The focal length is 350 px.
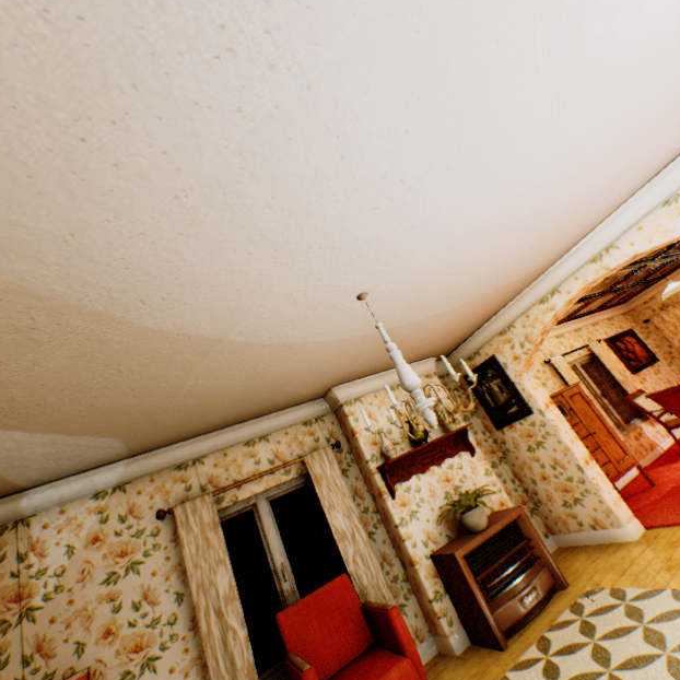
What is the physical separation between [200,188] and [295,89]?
56 centimetres

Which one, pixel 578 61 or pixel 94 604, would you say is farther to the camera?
pixel 94 604

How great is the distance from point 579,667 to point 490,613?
94cm

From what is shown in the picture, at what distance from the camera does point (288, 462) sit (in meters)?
4.41

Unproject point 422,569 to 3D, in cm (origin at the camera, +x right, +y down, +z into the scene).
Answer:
(96, 264, 406)

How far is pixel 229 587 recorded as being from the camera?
11.7 ft

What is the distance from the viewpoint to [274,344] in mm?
3059

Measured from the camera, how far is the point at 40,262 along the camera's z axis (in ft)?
4.93

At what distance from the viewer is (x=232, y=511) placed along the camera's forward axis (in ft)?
13.5

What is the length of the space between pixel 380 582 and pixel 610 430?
4.61 m

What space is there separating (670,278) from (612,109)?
919 cm

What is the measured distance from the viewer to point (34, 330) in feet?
5.92

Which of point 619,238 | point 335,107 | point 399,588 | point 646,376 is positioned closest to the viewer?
point 335,107

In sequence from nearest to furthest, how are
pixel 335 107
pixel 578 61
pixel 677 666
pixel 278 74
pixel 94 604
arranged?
pixel 278 74, pixel 335 107, pixel 578 61, pixel 677 666, pixel 94 604

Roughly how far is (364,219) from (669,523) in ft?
17.0

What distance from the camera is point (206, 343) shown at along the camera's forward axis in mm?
2584

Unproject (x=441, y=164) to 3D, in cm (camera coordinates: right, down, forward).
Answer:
(58, -101, 200)

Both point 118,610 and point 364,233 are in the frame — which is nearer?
point 364,233

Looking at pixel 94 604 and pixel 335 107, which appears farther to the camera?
pixel 94 604

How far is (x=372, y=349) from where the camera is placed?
13.8 ft

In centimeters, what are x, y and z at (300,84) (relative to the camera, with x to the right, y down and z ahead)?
(-15, -97, 132)

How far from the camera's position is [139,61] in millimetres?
1071

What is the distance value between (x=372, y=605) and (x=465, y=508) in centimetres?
149
